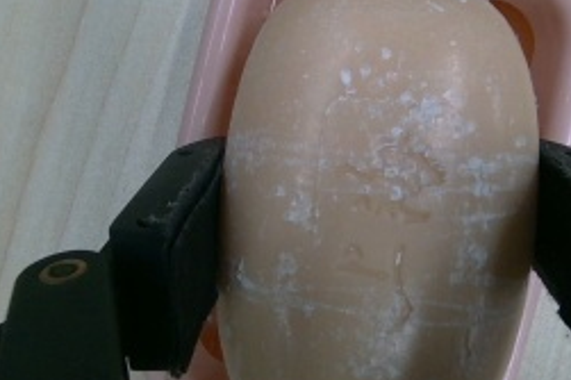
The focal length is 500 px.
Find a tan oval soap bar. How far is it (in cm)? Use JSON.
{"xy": [381, 146], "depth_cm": 7.5}
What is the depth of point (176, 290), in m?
0.068
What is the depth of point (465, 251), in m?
0.077
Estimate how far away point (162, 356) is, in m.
0.070
